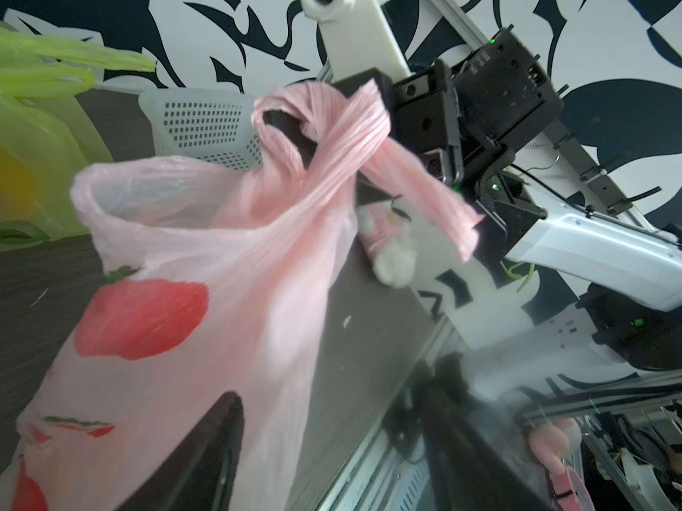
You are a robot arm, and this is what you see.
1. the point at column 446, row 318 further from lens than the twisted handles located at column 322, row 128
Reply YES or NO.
YES
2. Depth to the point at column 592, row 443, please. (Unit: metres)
~1.025 metres
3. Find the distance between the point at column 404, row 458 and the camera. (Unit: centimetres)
~50.6 centimetres
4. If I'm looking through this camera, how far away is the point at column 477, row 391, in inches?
~18.1 inches
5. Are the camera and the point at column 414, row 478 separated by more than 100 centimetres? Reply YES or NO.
NO
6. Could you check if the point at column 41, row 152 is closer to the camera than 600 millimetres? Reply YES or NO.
YES
